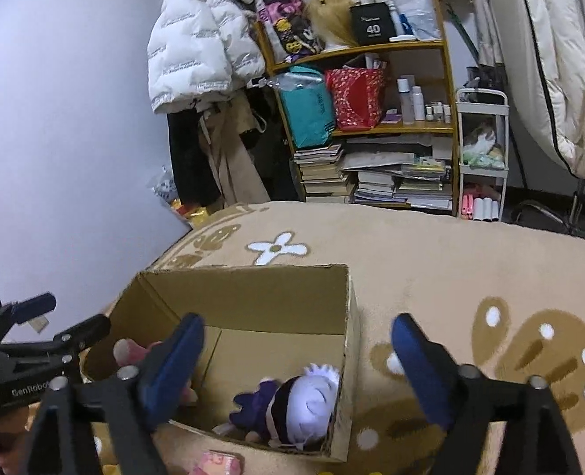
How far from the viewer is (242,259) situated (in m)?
0.444

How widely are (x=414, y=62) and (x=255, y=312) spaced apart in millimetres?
1145

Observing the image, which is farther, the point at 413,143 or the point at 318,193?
the point at 318,193

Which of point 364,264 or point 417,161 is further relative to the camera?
point 417,161

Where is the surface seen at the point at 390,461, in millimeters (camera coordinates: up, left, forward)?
(-190, -82, 160)

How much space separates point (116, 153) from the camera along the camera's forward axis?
3.284 feet

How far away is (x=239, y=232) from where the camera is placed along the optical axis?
20.77 inches

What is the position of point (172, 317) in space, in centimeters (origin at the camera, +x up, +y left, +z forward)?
(-10.6, 16.0, 32.5)

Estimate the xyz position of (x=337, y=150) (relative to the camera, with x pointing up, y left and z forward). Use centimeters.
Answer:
(34.7, -17.9, 103.8)

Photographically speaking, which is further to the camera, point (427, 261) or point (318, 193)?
point (318, 193)

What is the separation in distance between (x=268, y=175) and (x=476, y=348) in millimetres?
1137

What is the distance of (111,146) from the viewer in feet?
3.203

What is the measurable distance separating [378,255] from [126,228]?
3.815 feet

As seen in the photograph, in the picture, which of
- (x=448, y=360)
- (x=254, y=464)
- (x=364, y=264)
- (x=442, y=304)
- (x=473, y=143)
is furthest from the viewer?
(x=473, y=143)

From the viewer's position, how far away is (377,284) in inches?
13.18

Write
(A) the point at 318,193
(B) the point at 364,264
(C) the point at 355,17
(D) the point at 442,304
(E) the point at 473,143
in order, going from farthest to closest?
(A) the point at 318,193 → (E) the point at 473,143 → (C) the point at 355,17 → (B) the point at 364,264 → (D) the point at 442,304

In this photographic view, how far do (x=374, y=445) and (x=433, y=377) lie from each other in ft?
0.575

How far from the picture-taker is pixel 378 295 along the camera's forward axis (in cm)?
31.8

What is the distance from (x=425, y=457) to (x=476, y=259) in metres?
0.267

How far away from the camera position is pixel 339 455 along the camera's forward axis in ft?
0.447

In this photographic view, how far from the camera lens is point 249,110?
1091 mm

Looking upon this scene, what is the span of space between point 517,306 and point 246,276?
0.309m

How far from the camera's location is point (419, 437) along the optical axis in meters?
0.169
